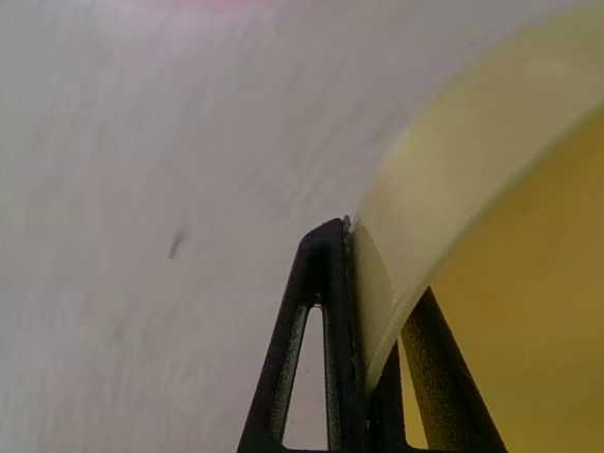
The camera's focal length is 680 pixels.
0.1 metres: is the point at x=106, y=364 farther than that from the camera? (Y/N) Y
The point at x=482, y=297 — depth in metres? Its depth is about 0.161 metres.
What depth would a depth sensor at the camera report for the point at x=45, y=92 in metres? I'd estimate 0.269 metres.
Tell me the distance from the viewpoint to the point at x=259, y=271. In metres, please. The camera is 0.295 metres from the point at x=259, y=271.
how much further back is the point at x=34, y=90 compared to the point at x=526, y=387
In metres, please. The gap is 0.101 metres.
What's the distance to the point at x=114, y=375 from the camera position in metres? The depth is 0.299 metres.
